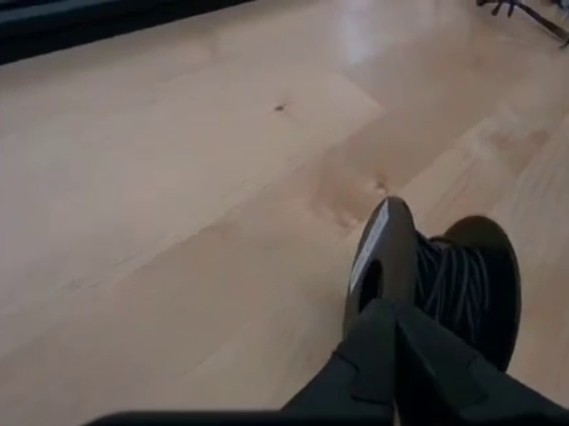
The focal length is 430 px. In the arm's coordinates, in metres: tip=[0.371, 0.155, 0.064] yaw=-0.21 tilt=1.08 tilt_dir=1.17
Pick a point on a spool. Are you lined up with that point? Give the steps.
Spool: at (455, 282)
Going straight down, the gripper lands at: (322, 402)
Error right in the image ≈ 0.031 m
Error up in the image ≈ 0.027 m
Image right, in the arm's axes = (cos(yaw), sin(yaw)) = (cos(-0.21), sin(-0.21)) = (0.978, -0.208)
Image up, in the arm's axes = (-sin(yaw), cos(yaw)) = (0.208, 0.978)
Move = error right · image right + error up · image up = 0.031 · (0.978, -0.208) + 0.027 · (0.208, 0.978) = (0.036, 0.020) m
Goal = tip + move = (0.371, 0.155) + (0.036, 0.020) = (0.407, 0.175) m
Distance to move = √(0.036² + 0.020²) = 0.041 m
Lined up (within 0.02 m)? 0.041 ≥ 0.02, so no
